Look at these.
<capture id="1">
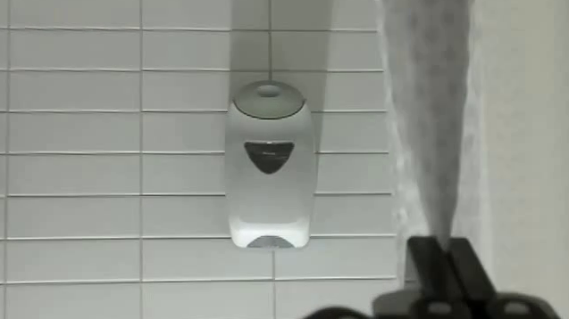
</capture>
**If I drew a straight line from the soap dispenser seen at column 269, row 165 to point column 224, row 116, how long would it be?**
14.1 cm.

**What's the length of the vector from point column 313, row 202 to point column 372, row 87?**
23.4 cm.

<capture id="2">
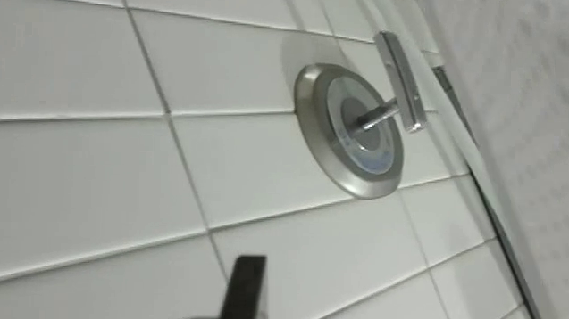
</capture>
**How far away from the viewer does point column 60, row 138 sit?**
32.7 cm.

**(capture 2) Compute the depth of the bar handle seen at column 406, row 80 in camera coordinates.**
48.7 cm.

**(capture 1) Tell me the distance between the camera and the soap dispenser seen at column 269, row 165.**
106.1 cm.

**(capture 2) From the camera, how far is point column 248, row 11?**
49.3 cm.

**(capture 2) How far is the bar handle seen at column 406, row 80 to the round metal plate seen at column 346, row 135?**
6.0 cm.

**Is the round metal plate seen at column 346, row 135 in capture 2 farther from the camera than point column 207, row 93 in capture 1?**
No.

